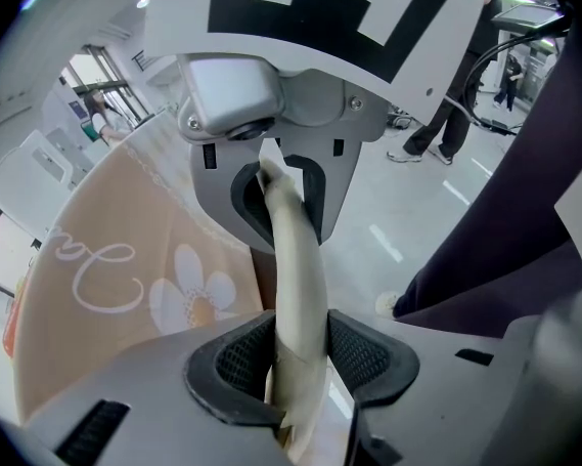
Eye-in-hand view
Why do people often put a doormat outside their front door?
It lets people wipe dirt and water off their shoes before going inside.

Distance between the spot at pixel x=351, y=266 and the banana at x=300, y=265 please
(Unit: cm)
71.7

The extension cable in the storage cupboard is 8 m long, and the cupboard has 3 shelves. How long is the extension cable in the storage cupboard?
8 m

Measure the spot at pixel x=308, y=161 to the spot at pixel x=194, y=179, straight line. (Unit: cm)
6.6

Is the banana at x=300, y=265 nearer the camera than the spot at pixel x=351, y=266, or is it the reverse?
banana at x=300, y=265

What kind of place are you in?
You are in a bright indoor room with a shiny, pale floor.

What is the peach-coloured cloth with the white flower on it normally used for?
Covering a table

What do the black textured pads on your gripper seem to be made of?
Rubber or soft plastic

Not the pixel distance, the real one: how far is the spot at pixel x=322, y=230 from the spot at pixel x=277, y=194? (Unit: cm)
4.7

